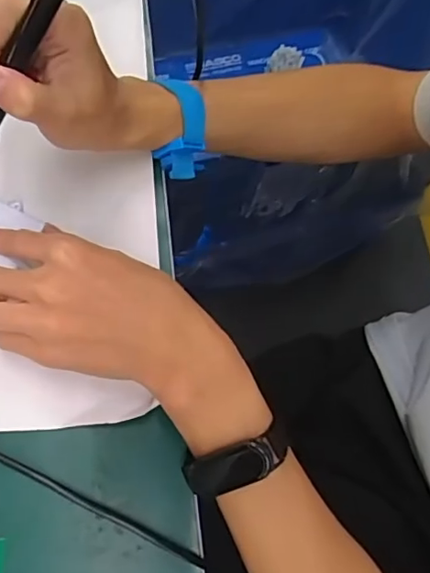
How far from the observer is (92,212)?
371 mm

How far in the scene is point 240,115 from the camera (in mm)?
382

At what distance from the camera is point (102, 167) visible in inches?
14.52

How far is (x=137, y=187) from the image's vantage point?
0.377 metres

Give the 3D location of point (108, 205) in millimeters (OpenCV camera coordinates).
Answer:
(-78, -58, 374)

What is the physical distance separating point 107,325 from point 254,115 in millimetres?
194

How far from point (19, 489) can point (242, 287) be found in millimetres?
620

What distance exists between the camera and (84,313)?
281 millimetres

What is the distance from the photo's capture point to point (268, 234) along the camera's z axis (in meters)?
0.867

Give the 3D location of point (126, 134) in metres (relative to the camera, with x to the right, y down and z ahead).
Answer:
(-0.059, -0.100, 0.342)

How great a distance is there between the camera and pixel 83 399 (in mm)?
320

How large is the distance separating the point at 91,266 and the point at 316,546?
0.618ft

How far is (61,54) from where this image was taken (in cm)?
27.6

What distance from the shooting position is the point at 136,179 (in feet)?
1.235

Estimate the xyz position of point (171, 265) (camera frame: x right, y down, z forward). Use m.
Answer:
(-0.032, -0.015, 0.368)
